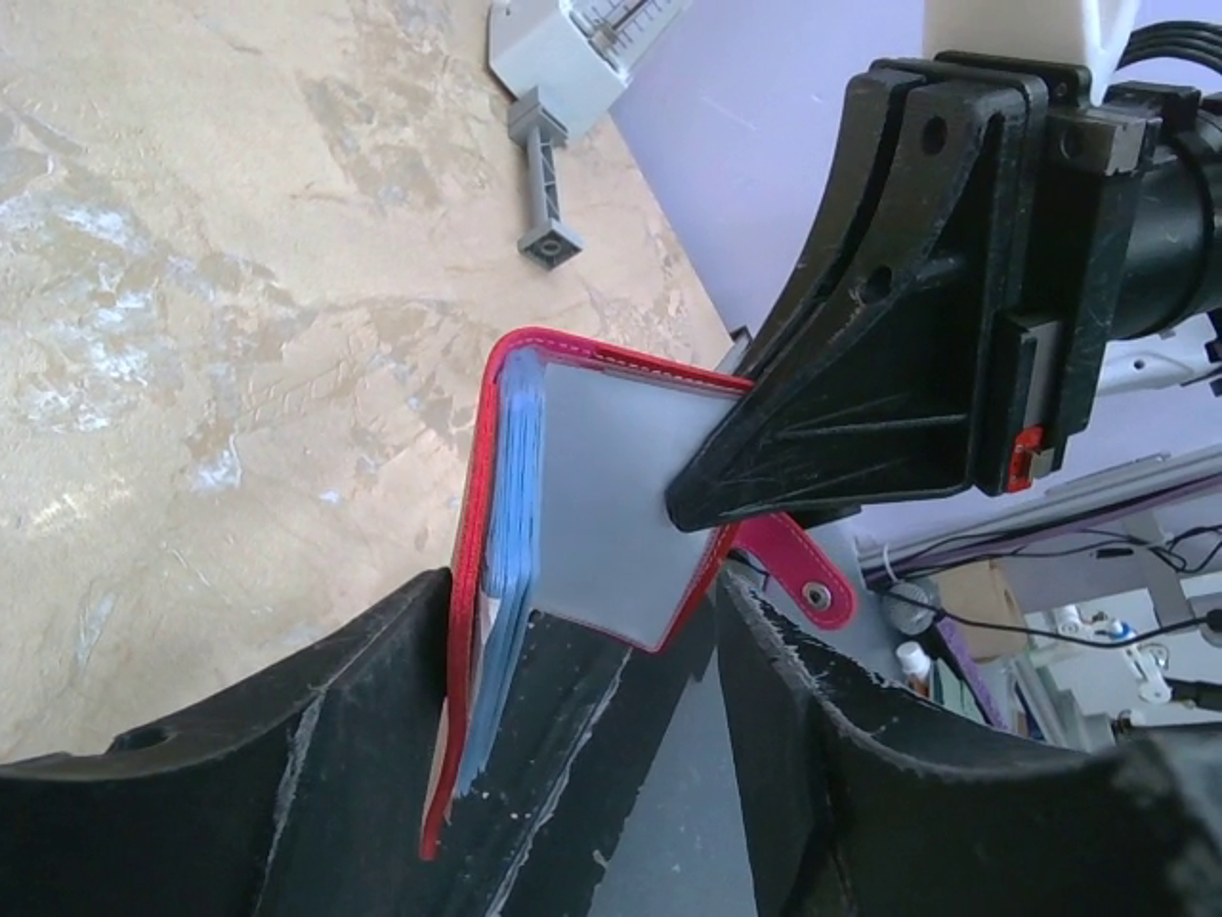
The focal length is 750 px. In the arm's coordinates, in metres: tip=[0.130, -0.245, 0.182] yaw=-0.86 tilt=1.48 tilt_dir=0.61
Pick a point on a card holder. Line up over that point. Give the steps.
Card holder: pixel (587, 425)
Going straight down, the gripper lands at: (183, 729)
Gap right in the image ~ 0.010 m
Gap up in the image ~ 0.050 m
Image right, in the arm's axes = (cos(yaw), sin(yaw)) = (cos(-0.86), sin(-0.86)) = (0.652, -0.758)
Image up, in the arm's axes = (-sin(yaw), cos(yaw)) = (0.758, 0.652)
Move = gap right * image right + gap up * image up = 0.010 * (0.652, -0.758) + 0.050 * (0.758, 0.652) = (0.044, 0.025) m
Target = tip + move = (0.130, -0.245) + (0.044, 0.025) = (0.174, -0.220) m
Length of the move = sqrt(0.044**2 + 0.025**2) = 0.051 m
Lined up to begin with (within 0.02 m)? 0.051 >= 0.02, so no
